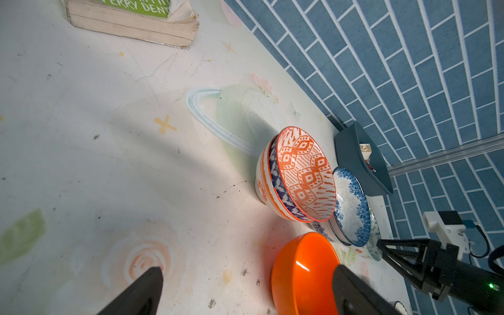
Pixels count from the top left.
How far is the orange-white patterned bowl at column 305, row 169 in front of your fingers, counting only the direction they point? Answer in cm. Roughly 17.9 cm ahead of the tips.
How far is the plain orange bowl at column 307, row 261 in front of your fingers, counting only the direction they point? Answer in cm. Roughly 10.3 cm ahead of the tips.
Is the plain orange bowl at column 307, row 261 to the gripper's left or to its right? right
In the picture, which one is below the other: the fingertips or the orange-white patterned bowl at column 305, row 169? The fingertips appear below the orange-white patterned bowl at column 305, row 169 in the picture.
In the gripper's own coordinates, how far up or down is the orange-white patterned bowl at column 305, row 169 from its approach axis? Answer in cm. The gripper should go 3.7 cm down.
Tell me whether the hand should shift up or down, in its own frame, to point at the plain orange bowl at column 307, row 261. Shift down.
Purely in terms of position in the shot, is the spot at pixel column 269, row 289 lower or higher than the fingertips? In the shot, the spot at pixel column 269, row 289 appears lower than the fingertips.
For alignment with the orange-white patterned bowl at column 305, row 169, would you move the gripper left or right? Right, as far as I can tell.
